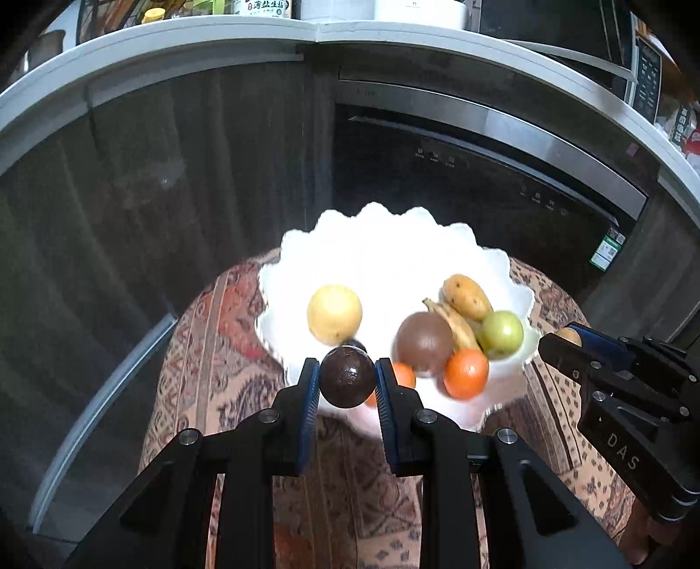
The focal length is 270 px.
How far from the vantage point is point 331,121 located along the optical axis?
44.1 centimetres

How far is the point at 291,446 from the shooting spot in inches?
2.58

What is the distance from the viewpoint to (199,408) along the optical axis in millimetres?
218

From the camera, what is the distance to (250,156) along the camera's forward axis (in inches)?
14.37

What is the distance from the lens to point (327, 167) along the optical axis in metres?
0.519

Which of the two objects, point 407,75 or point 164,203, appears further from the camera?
point 407,75

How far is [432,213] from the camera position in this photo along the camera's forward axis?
18.92 inches

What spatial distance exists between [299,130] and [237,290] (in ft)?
1.074

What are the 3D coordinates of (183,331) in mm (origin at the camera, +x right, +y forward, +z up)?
(-193, 275, -40)

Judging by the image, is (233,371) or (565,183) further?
(565,183)

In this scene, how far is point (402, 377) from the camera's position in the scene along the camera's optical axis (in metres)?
0.206

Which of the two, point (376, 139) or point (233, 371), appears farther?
point (376, 139)

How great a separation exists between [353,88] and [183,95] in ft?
0.959

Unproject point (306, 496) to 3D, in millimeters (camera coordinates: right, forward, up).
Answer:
(-34, 176, -164)

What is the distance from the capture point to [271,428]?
0.069 m

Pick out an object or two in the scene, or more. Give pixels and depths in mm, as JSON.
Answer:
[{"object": "black built-in appliance", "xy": [473, 184], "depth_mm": 398}, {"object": "white scalloped bowl", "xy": [385, 258], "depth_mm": 336}, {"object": "dark brown round fruit", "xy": [349, 377], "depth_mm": 108}]

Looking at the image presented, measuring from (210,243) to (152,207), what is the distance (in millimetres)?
126

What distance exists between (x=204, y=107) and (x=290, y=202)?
284mm
